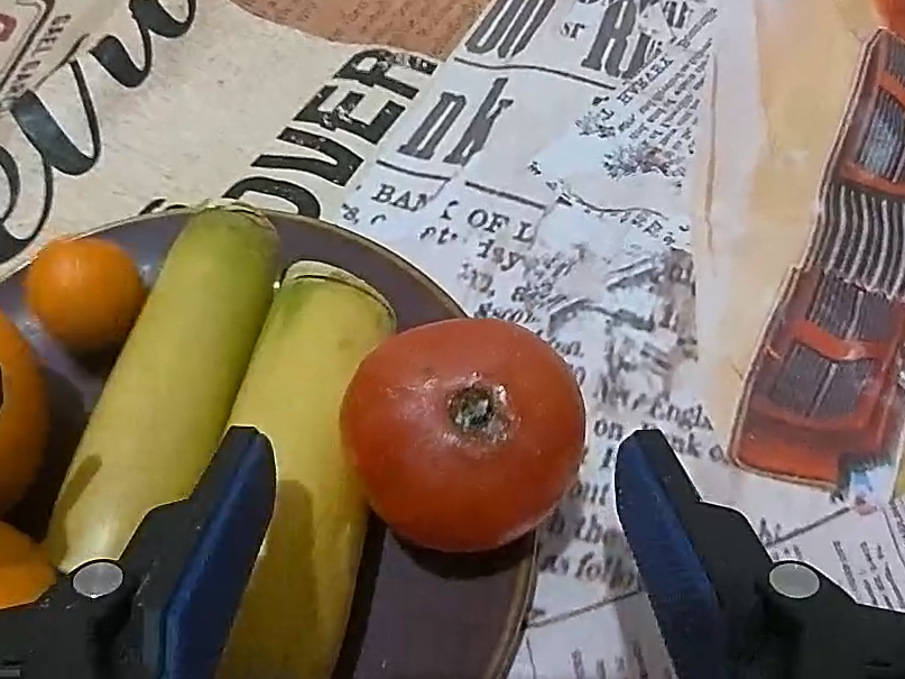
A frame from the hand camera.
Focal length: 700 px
true width of the shiny red tomato near (463, 421) (centimetres) = 4.5
camera range to the small orange near (83, 284) (centimetres) = 17.8
proximity winner the shiny red tomato near (463, 421) vs the newspaper-print cloth near (688, 121) = shiny red tomato
